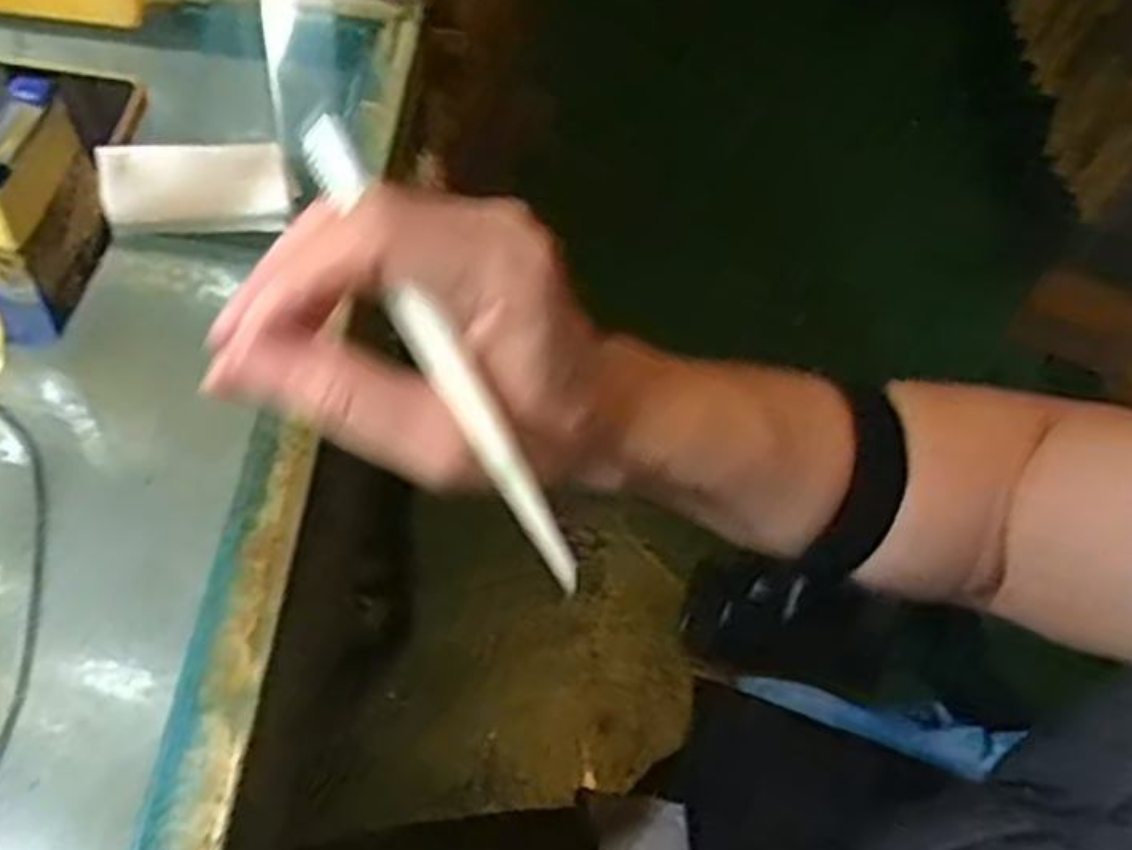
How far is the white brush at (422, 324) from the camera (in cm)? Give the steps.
Edge pixels: (311, 121), (572, 594)
Actual span across the view ≈ 13.7 cm
Span in pixels = √((572 − 311)² + (594 − 121)²) = 540 px
Focal length ≈ 1010 px
Depth = focal length × actual span ÷ span in pixels = 1010 × 13.7 ÷ 540 = 25.6 cm
